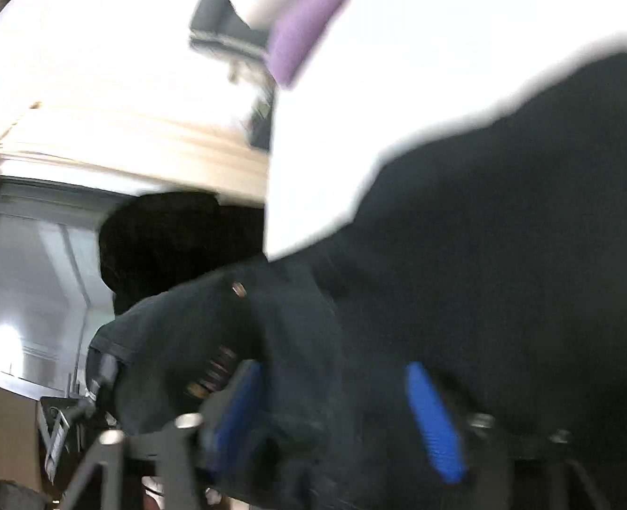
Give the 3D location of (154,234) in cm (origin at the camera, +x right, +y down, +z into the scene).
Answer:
(-72.5, -11.1, 117.9)

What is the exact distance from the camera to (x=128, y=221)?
114.1 centimetres

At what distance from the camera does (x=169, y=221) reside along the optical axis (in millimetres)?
1215

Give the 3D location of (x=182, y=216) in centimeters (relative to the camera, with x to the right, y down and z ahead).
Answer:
(-61.1, -19.1, 124.2)

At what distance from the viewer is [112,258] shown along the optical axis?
113.3cm

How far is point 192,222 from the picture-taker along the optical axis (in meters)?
1.251

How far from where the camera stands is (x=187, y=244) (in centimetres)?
122.1

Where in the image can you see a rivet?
(239,288)

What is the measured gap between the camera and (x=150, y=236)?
1.171 meters

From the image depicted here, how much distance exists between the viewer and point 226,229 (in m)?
1.300

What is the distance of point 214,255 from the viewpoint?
4.101ft

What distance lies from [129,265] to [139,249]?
9.4cm
